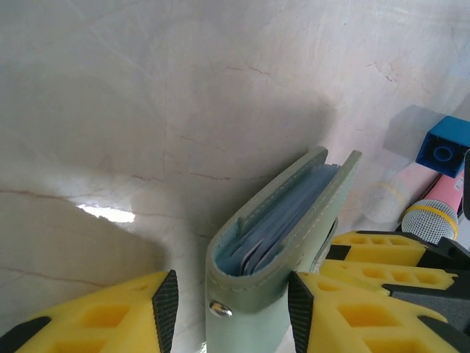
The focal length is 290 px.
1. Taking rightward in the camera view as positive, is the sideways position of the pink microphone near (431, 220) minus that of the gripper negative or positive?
Positive.
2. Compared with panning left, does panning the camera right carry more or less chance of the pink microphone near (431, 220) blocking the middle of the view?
More.
